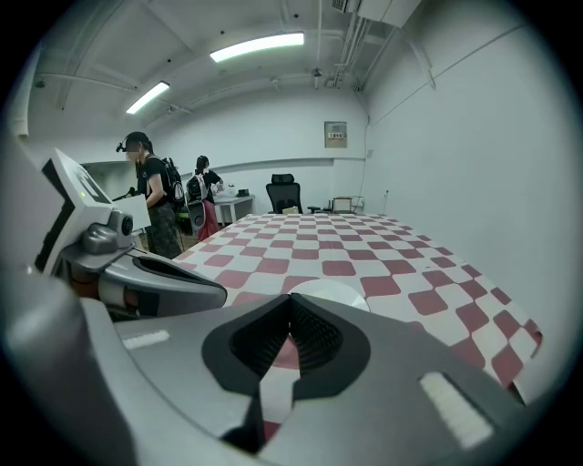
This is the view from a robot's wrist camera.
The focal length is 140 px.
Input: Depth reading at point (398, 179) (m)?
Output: 1.54 m.
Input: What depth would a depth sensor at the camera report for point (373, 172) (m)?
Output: 2.17 m.
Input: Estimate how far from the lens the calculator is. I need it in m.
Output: Not in the image.
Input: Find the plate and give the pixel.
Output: (330, 294)
